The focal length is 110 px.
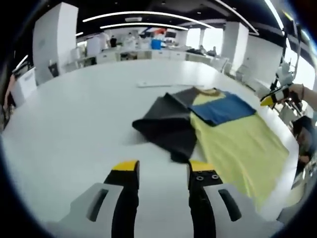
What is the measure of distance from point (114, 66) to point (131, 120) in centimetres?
58.3

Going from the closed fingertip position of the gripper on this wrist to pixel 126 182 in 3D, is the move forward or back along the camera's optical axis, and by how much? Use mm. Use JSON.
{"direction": "back", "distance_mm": 56}

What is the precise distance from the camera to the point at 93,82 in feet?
1.303

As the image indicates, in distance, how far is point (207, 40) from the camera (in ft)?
14.046

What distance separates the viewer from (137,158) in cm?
15.8

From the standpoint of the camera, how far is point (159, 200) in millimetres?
108

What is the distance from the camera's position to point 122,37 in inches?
185.74

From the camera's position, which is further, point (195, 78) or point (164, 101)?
point (195, 78)

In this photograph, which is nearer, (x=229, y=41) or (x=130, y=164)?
(x=130, y=164)

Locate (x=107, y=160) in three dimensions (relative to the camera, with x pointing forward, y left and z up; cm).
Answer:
(14.6, 9.1, -7.3)

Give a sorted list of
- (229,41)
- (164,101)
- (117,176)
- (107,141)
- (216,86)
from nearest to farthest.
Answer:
1. (117,176)
2. (107,141)
3. (164,101)
4. (216,86)
5. (229,41)

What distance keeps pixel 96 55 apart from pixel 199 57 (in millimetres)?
2629

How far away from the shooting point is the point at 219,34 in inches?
134.90

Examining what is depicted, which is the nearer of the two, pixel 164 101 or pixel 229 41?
pixel 164 101

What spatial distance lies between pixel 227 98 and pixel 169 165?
1.162 ft

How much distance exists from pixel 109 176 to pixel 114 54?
2.245 metres

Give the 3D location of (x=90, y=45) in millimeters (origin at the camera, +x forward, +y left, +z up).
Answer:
(1342, 1414, 1384)

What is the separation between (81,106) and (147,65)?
0.504 metres

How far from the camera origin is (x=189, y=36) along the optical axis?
5.048 metres

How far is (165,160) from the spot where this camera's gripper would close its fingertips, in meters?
0.042

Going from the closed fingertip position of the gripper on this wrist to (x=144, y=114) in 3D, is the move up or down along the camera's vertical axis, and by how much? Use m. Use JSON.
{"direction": "up", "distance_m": 0.056}

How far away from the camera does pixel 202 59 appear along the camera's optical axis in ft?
8.299

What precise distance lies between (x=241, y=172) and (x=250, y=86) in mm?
4984

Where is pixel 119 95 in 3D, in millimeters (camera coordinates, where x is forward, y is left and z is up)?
(308, 134, 66)

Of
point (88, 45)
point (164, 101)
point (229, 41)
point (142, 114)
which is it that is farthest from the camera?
point (229, 41)

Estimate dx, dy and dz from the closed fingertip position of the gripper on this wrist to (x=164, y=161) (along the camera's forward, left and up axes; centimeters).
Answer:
(3.4, -0.5, -2.2)

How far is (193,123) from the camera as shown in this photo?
0.727 ft
